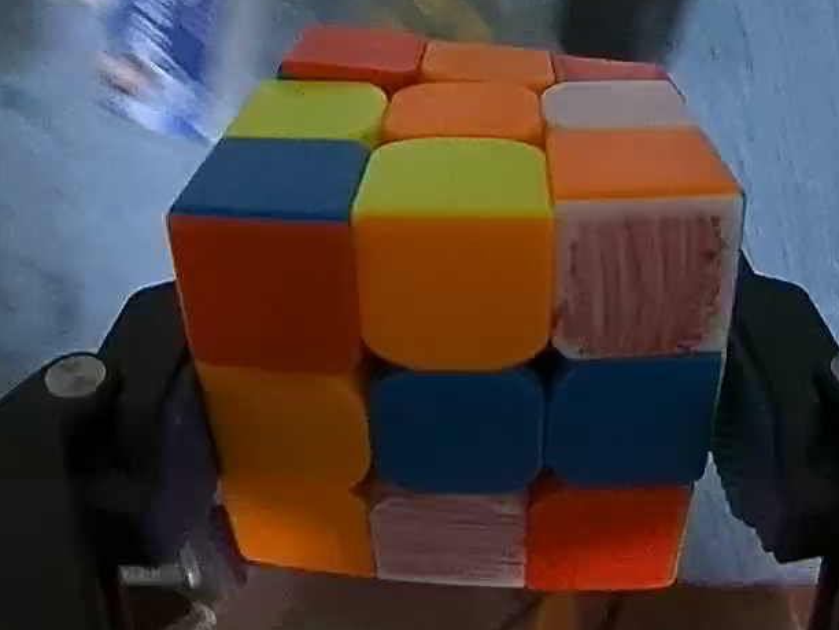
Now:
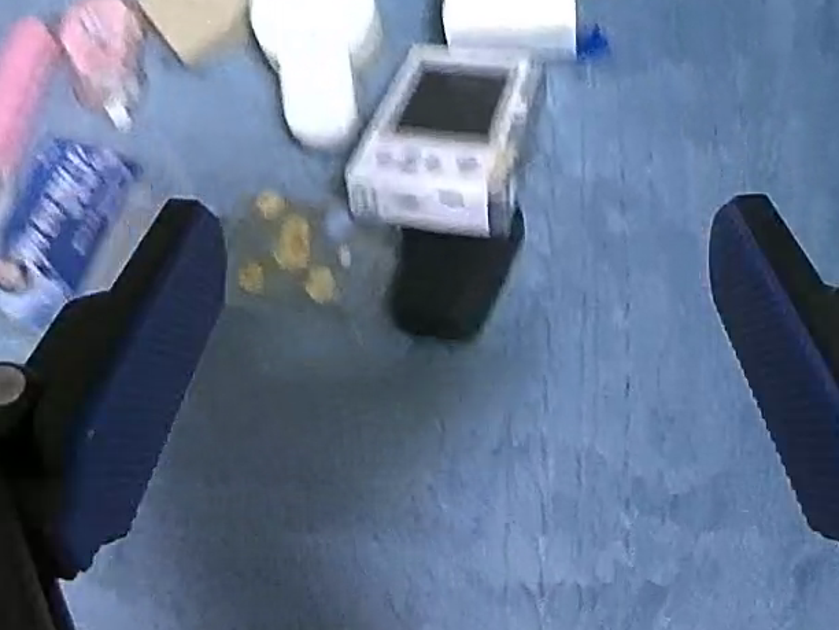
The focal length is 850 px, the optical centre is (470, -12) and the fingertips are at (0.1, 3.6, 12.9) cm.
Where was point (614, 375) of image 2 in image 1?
[825, 98]
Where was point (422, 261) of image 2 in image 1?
out of view
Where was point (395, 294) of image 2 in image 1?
[562, 30]
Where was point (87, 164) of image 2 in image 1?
out of view
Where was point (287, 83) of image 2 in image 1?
out of view
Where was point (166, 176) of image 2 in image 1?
out of view
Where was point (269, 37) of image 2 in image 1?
out of view
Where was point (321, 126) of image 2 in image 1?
out of view
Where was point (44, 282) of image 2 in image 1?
[170, 81]
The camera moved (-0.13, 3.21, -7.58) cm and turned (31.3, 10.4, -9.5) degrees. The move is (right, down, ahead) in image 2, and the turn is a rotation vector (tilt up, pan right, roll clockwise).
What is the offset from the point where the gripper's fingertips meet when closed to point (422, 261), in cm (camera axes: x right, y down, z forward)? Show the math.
Same point in image 1: out of view, so can't triangulate
Depth ≈ 27.9 cm
Right of the camera ≈ -1.6 cm
Down from the camera ≈ 9.3 cm
From the fingertips = (right, down, depth) - fingertips = (-1.6, 9.3, 27.9) - (0.1, 3.6, 12.9) = (-1.7, 5.7, 15.0) cm
Would the fingertips close on that exact spot? no
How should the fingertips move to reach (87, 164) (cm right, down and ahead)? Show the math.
Same point in image 1: out of view, so can't triangulate
Depth ≈ 30.9 cm
Right of the camera ≈ -15.3 cm
Down from the camera ≈ 7.0 cm
From the fingertips = (right, down, depth) - fingertips = (-15.3, 7.0, 30.9) - (0.1, 3.6, 12.9) = (-15.4, 3.4, 18.0) cm
Would the fingertips close on that exact spot? no
